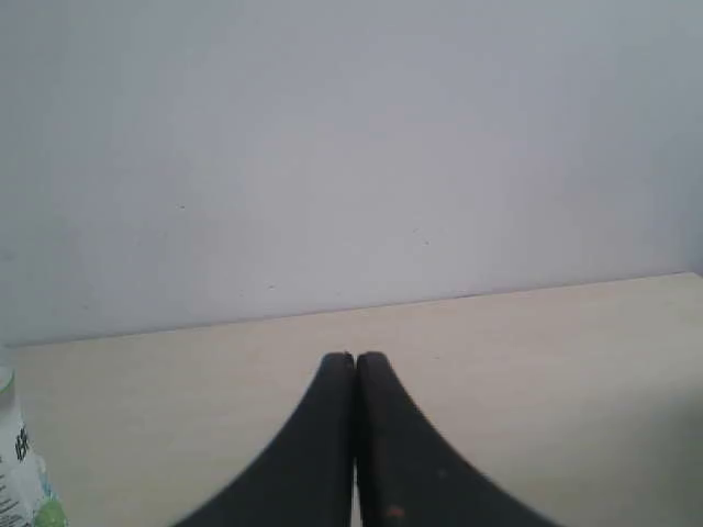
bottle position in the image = (19, 472)
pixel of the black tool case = not in frame
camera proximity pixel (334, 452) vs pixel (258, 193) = pixel (334, 452)
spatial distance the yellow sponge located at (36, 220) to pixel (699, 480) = not in frame
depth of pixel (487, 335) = 25.2 inches
